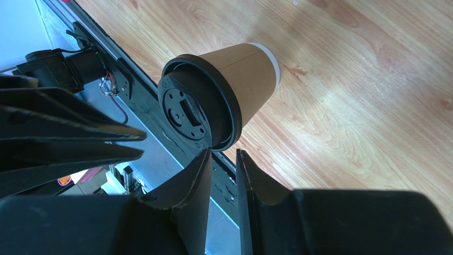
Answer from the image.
jaw tips to the black lid at (199,103) forward along the gripper's axis: 33 mm.
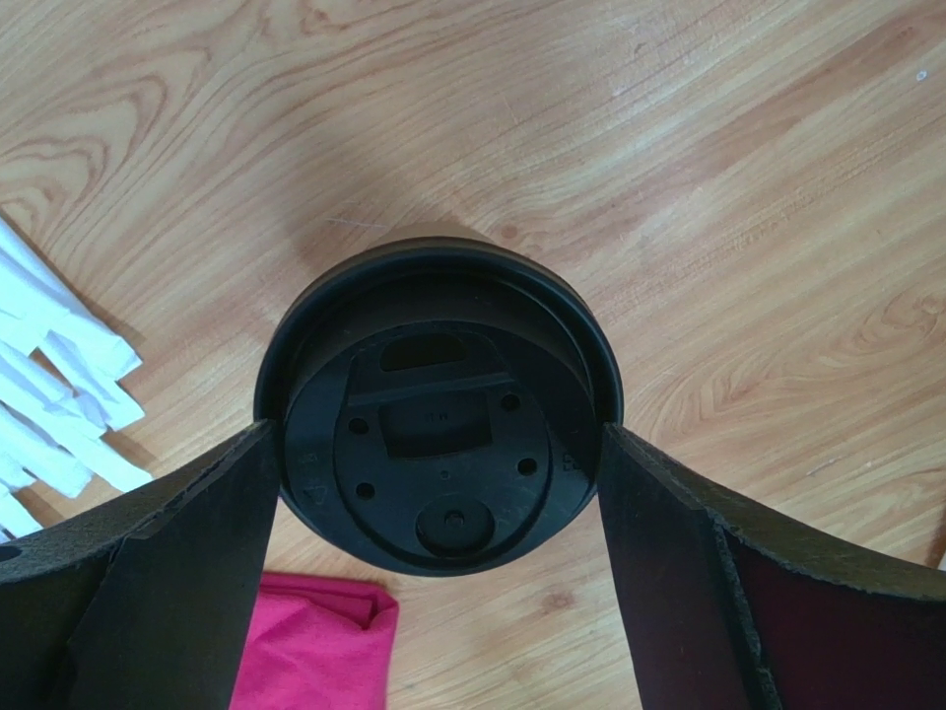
jaw tips to the pink cloth at (325,619) forward along the gripper's axis: 10 mm.
